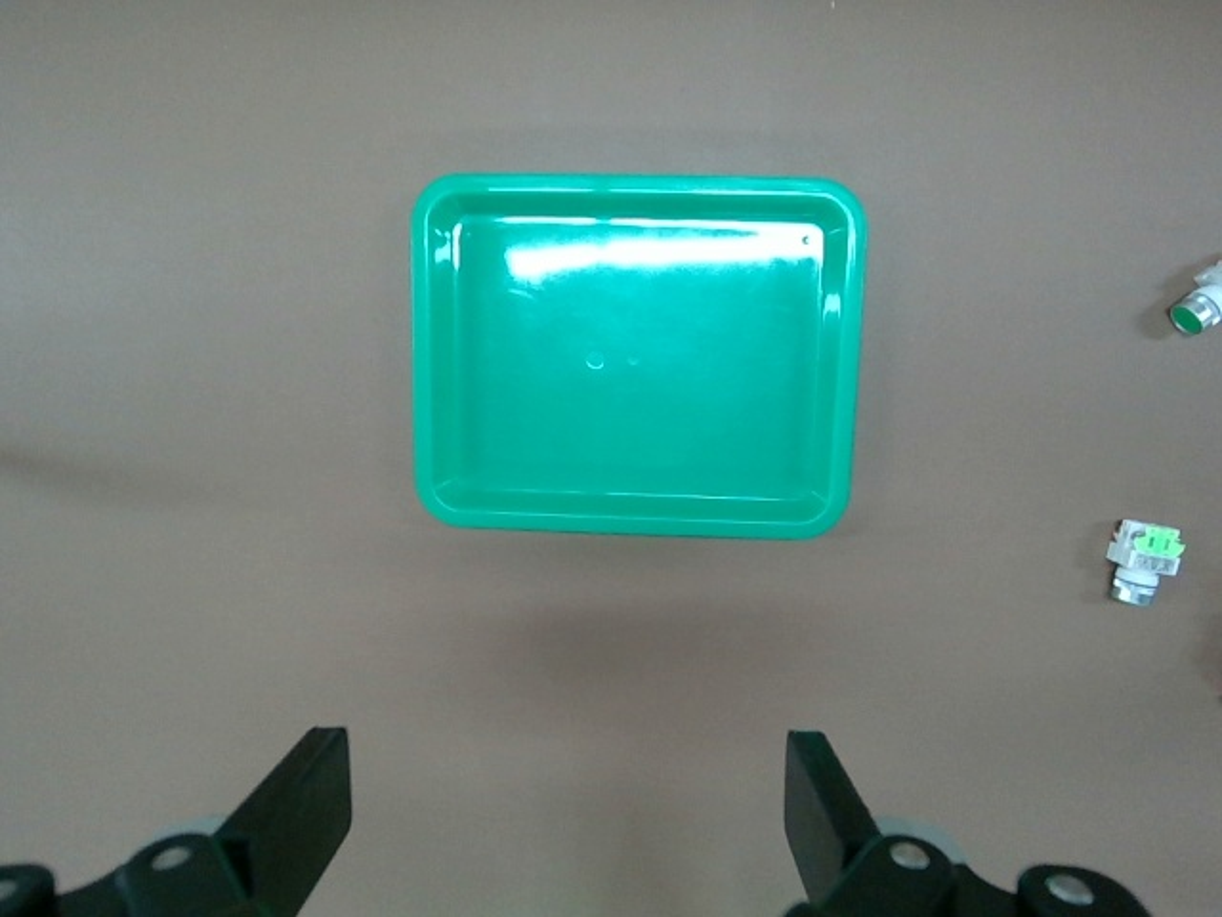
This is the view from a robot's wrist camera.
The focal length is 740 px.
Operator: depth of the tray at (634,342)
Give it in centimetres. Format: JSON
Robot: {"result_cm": 57.7}
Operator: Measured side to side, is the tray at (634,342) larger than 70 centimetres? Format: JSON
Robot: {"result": false}
